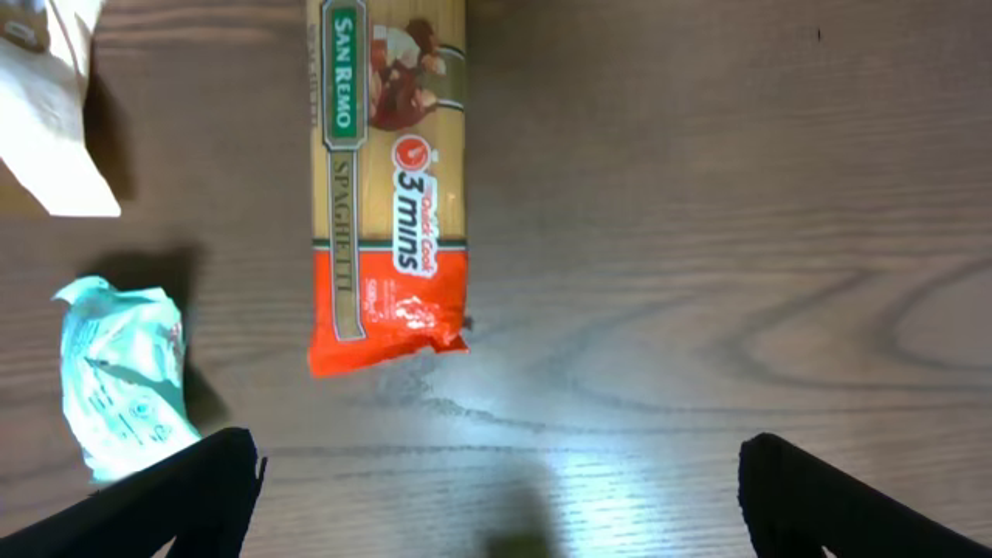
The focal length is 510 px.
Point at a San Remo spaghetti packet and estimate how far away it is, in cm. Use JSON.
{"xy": [388, 44], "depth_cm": 25.9}
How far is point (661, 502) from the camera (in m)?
0.319
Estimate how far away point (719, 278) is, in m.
0.307
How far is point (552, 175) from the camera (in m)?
0.300
